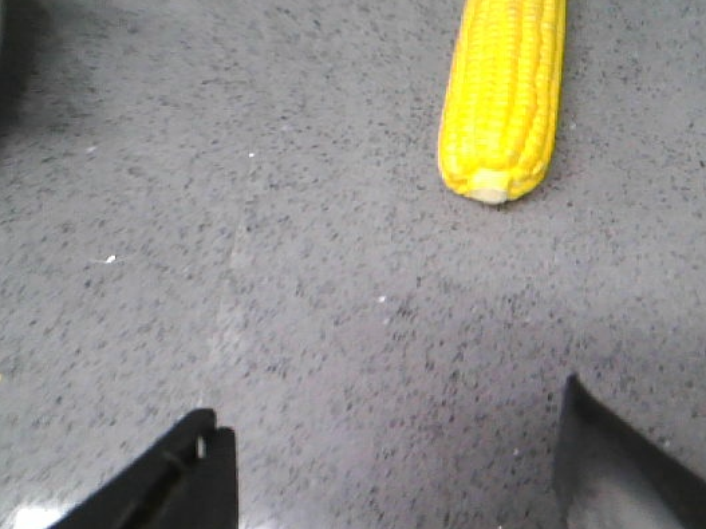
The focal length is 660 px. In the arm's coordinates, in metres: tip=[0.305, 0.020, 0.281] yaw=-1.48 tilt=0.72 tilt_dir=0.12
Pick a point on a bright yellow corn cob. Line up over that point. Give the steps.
Bright yellow corn cob: at (499, 119)
Spot straight below the gripper: (410, 492)
Offset right in the image ≈ 0.043 m
Offset up in the image ≈ 0.145 m
Image right, in the arm's axes = (cos(yaw), sin(yaw)) = (cos(-1.48), sin(-1.48)) = (0.091, -0.996)
Image up, in the arm's axes = (-sin(yaw), cos(yaw)) = (0.996, 0.091)
Move = offset right × image right + offset up × image up = 0.043 × (0.091, -0.996) + 0.145 × (0.996, 0.091) = (0.148, -0.030) m
New position = tip + move = (0.305, 0.020) + (0.148, -0.030) = (0.453, -0.010) m
Length of the move = √(0.148² + (-0.030)²) = 0.151 m
Lined up to begin with (within 0.02 m)? 0.151 ≥ 0.02, so no
